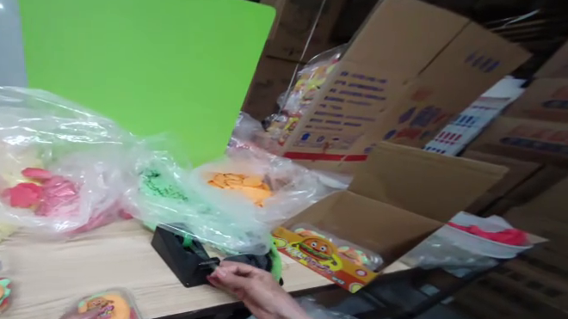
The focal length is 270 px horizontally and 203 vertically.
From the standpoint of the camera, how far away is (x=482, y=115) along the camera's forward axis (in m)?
2.254

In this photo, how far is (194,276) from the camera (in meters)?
0.379

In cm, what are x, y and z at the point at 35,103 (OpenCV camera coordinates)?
(-32.8, -12.4, 31.6)

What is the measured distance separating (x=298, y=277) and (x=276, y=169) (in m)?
0.445

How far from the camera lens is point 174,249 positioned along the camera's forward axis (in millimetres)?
416

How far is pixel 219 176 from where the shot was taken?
860 mm

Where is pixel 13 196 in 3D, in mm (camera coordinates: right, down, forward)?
(-499, 67, 373)

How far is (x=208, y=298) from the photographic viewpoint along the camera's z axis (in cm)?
36.9

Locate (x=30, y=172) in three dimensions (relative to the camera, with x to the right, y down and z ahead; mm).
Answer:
(-512, 4, 439)

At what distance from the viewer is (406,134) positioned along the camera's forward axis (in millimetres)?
1371

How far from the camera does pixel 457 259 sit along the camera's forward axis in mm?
827

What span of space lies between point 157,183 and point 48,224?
382 millimetres

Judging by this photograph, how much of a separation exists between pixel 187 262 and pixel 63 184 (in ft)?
1.172

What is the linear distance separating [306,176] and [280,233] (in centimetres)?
25.7

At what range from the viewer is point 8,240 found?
302mm

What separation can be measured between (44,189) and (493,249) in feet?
3.860

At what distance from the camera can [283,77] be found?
2.543 m
